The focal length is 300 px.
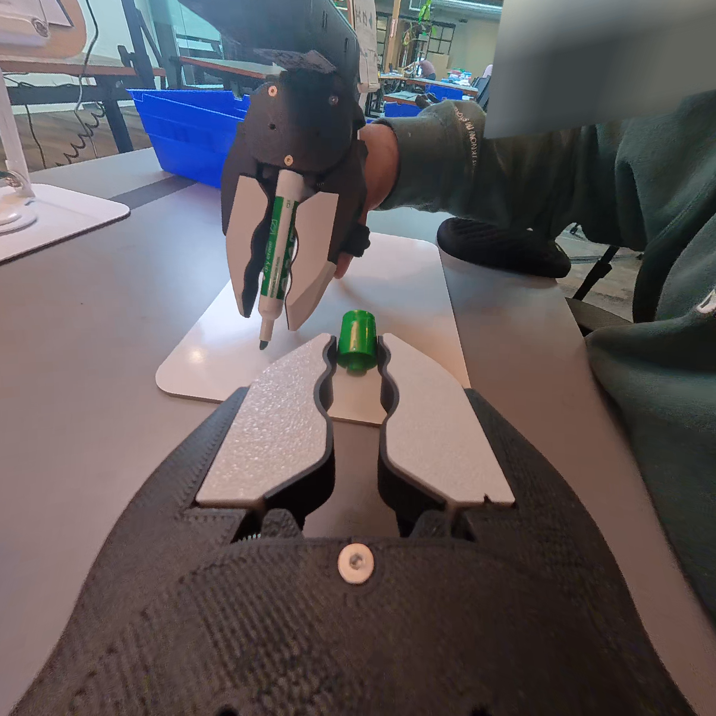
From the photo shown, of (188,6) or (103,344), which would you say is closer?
(188,6)

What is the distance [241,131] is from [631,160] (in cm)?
31.5

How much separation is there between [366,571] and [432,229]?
0.502 meters

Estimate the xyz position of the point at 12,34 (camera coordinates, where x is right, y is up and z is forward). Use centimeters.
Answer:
(-29.8, 27.9, 25.9)

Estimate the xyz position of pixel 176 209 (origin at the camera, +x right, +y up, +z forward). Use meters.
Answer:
(-0.248, 0.204, 0.411)

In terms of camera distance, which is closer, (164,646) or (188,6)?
(164,646)

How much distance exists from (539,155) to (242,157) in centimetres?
25.3

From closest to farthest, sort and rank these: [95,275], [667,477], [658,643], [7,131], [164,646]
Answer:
[164,646] → [658,643] → [667,477] → [95,275] → [7,131]

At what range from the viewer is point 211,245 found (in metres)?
0.350

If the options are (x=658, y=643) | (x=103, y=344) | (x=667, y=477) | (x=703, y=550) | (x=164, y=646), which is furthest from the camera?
(x=103, y=344)

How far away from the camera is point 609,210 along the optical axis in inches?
11.82

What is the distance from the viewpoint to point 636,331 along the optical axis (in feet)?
0.790

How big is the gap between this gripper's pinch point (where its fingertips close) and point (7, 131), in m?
0.473

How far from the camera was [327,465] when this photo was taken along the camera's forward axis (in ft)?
0.240

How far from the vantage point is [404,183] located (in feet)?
0.826

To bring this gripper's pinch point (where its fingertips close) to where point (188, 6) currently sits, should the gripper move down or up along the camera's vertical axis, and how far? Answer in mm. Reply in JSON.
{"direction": "up", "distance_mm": 129}

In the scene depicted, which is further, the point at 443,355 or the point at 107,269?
the point at 107,269

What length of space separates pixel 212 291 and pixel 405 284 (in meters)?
0.202

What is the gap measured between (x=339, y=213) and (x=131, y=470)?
190mm

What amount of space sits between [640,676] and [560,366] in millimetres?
276

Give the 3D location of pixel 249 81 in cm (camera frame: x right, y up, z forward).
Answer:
(-100.7, 256.7, 279.2)

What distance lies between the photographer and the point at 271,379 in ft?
0.321

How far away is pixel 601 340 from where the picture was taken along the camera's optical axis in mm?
279

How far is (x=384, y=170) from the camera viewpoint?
0.770 ft

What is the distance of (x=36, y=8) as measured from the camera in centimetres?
28.0

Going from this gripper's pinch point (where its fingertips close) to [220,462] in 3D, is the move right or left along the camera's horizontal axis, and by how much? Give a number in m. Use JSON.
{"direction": "left", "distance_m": 0.032}

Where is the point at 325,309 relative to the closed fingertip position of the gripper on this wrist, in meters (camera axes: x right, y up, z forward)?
(-0.031, 0.037, 0.143)
